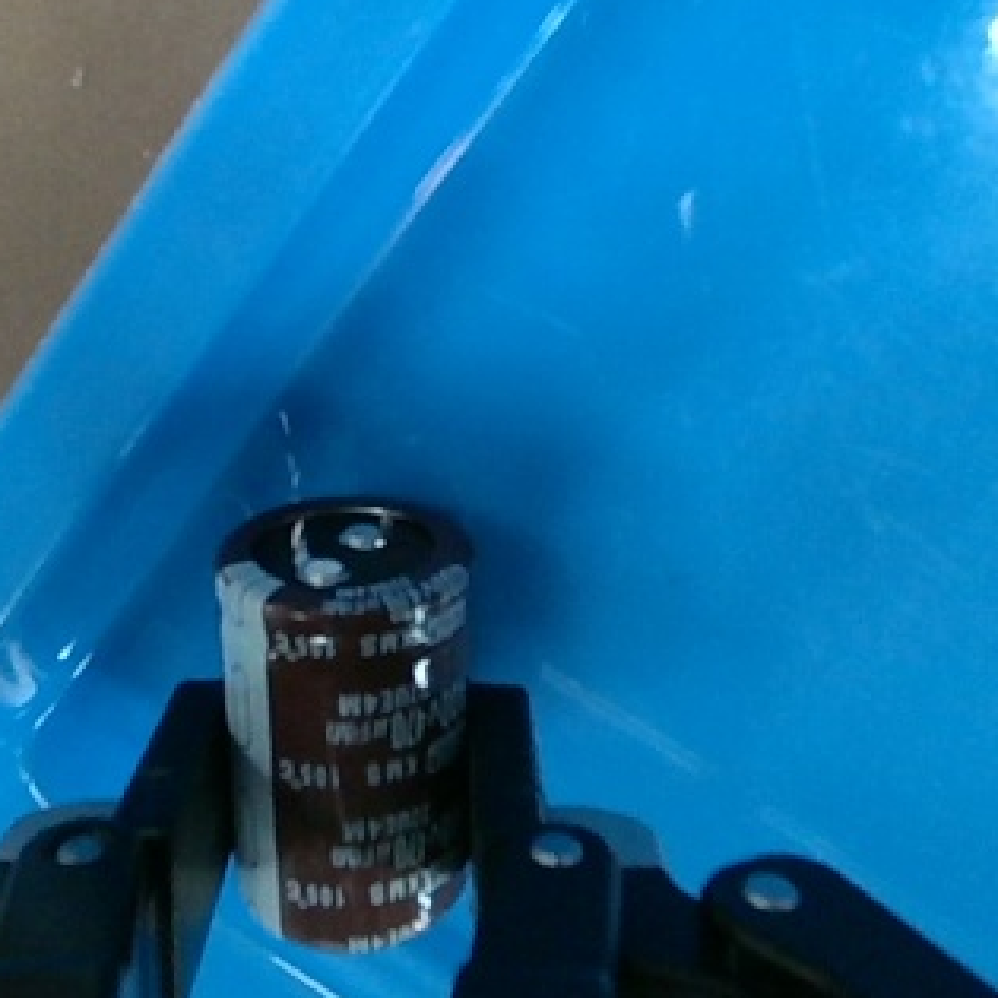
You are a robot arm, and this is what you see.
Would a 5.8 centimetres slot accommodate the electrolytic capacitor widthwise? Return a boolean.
True
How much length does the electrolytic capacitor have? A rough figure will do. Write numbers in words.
Five centimetres
